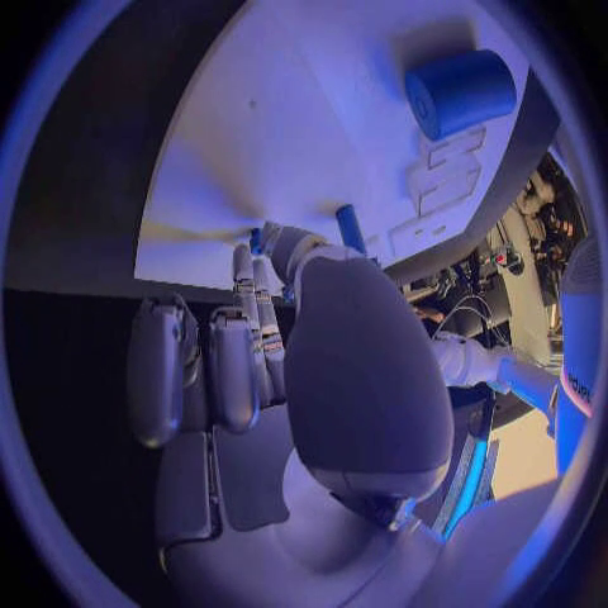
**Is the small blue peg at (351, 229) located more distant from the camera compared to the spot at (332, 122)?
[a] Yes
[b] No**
a

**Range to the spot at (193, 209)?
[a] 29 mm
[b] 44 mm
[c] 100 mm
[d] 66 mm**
c

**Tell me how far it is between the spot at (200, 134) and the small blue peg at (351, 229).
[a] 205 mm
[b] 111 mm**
b

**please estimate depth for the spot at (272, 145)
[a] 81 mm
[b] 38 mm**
a

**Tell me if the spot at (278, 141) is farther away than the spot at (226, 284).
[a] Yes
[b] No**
b

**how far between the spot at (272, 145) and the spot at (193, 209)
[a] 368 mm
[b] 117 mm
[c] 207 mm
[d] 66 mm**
d

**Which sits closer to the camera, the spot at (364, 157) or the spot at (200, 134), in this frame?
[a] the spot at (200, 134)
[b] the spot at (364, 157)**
a

